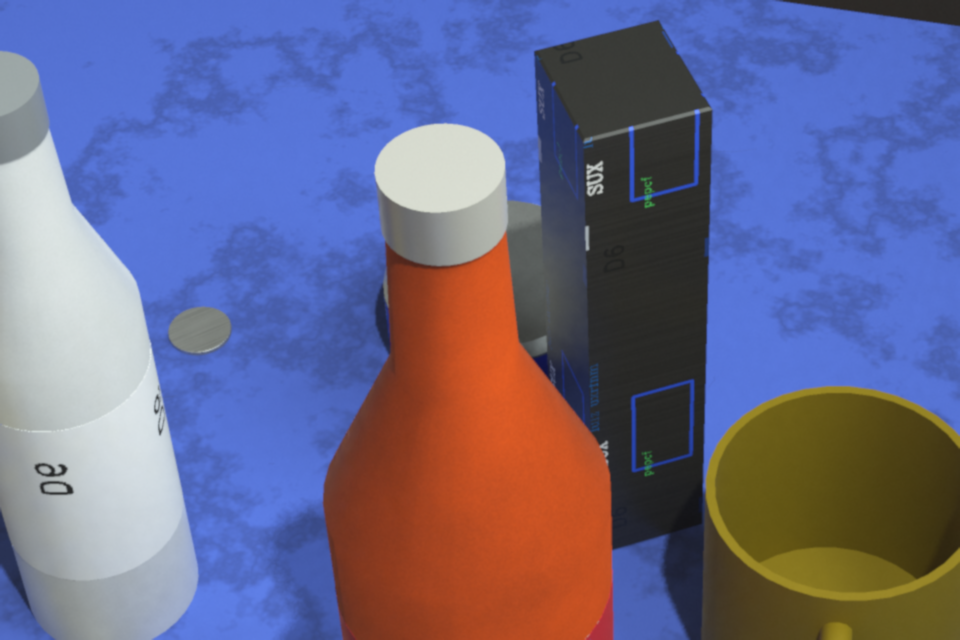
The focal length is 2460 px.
the coin at (199, 331) distance from viewpoint (cm) ... 94.7
the surface at (121, 293) depth value (cm) ... 75.7
the bottle at (463, 433) camera range (cm) ... 60.2
range to the surface at (756, 429) (cm) ... 79.9
the surface at (724, 606) depth estimate (cm) ... 78.1
more distant of the box at (629, 264) / the surface at (389, 101) ... surface at (389, 101)
